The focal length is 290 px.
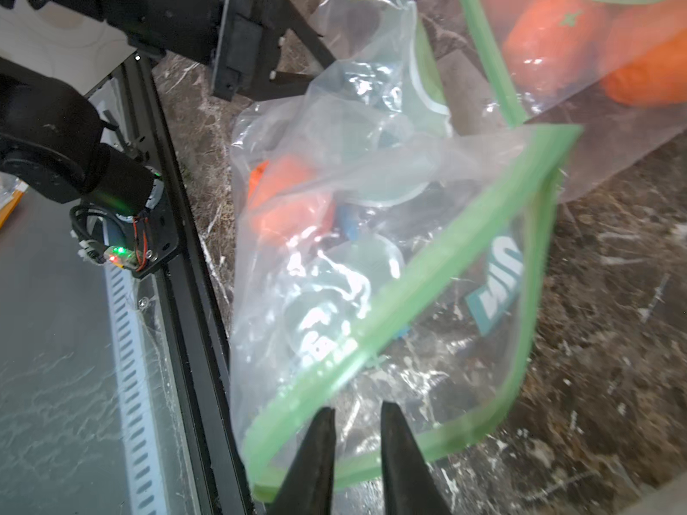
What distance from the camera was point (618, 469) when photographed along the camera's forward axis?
15.9 centimetres

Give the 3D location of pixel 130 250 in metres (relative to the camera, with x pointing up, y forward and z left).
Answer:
(0.008, 0.348, 0.246)

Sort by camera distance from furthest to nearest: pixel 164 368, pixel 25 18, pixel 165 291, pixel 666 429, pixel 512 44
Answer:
pixel 25 18 > pixel 165 291 > pixel 164 368 > pixel 512 44 > pixel 666 429

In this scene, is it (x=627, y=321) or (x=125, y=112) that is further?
(x=125, y=112)

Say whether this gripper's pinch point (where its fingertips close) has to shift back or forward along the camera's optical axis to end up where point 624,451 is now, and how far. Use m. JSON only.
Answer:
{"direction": "forward", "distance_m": 0.065}

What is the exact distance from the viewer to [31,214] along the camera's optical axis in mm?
472

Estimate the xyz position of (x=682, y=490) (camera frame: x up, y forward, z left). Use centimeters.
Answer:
(-11.7, 14.7, -18.3)

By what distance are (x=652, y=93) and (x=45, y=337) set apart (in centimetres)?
63.4

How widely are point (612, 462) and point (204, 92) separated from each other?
543mm

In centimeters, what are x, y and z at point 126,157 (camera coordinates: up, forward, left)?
(10.7, 34.1, 24.7)

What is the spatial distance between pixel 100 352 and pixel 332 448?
1.240 feet

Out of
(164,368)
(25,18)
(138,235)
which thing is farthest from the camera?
(25,18)

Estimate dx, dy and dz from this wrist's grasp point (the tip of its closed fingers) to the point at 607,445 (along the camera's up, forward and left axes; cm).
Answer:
(-5.4, 6.8, -15.2)

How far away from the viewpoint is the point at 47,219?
0.452 m

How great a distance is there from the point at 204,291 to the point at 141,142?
0.246 m

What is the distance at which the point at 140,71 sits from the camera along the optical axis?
0.491 m

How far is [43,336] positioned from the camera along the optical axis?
0.378 m

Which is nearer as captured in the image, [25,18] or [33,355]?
[33,355]

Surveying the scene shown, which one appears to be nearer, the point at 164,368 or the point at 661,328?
the point at 661,328

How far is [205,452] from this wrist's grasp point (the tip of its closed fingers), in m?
0.234

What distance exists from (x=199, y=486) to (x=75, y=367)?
0.212m

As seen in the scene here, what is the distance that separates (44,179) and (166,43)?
7.94 inches

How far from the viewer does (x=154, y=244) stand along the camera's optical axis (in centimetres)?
34.4

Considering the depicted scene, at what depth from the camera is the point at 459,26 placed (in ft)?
0.943

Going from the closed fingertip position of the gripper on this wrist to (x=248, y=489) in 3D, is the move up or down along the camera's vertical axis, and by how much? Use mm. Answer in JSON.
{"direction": "down", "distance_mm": 124}

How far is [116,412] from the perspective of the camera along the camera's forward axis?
0.991 ft

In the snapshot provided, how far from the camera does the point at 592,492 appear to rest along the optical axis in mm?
160
